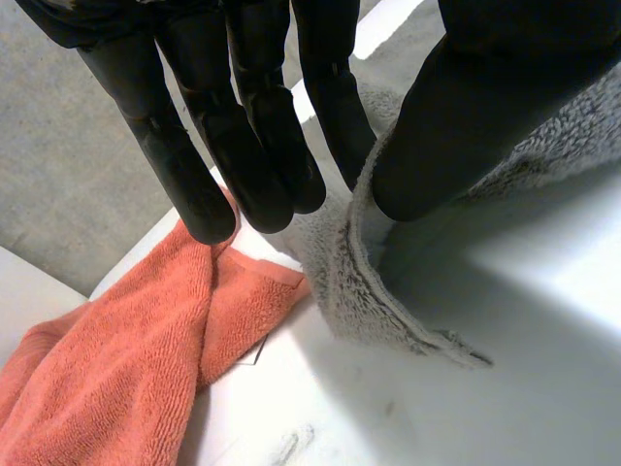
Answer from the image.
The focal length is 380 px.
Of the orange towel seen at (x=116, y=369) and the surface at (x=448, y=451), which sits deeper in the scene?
It would be the orange towel seen at (x=116, y=369).
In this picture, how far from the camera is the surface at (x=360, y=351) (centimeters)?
Estimated at 17.8 cm.
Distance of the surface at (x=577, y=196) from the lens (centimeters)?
15.7 cm from the camera.
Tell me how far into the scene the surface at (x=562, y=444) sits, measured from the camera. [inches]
The camera is 4.3 in from the surface at (x=562, y=444).
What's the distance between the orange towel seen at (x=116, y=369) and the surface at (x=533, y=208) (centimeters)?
I'd say 24.6 cm.
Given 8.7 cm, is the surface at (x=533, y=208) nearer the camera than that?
no
